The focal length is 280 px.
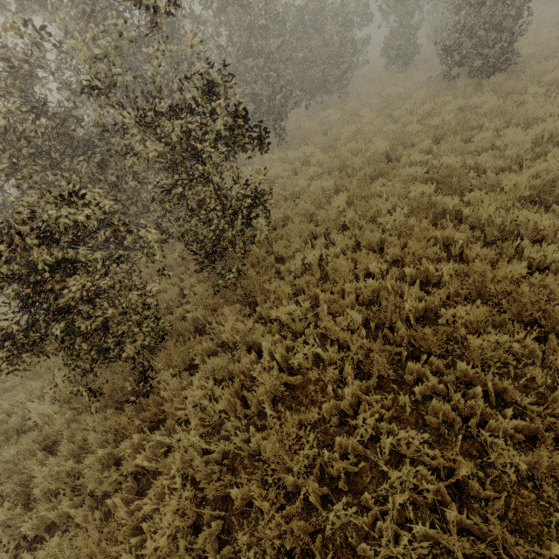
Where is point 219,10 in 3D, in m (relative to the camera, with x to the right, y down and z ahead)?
(-2.01, -9.00, 9.37)

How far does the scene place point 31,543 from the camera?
141 inches

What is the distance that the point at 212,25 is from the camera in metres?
9.45

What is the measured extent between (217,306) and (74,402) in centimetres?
280

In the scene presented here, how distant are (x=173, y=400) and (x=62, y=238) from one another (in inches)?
110

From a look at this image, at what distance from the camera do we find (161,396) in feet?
14.1

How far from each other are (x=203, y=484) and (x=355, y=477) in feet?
5.87

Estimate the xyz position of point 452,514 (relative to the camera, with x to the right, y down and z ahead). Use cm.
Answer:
(150, 204, 242)

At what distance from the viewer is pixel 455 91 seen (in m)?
10.2

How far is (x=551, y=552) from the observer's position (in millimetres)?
2193

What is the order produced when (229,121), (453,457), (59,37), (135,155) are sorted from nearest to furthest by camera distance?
(453,457), (229,121), (135,155), (59,37)

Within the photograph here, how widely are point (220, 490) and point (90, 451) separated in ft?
7.36

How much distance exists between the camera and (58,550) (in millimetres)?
3375

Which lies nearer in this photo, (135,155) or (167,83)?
(135,155)

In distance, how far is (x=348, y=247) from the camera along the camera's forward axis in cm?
581

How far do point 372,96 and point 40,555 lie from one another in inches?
689

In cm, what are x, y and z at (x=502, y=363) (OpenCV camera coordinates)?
(276, 104, 346)

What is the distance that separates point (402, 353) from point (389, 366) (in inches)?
9.8

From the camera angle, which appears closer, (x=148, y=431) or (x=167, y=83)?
(x=148, y=431)

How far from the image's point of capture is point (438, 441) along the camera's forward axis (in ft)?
10.1

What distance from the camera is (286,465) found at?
3016 mm

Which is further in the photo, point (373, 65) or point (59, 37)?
point (373, 65)

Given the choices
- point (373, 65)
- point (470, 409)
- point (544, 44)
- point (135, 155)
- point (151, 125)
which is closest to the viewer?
point (470, 409)
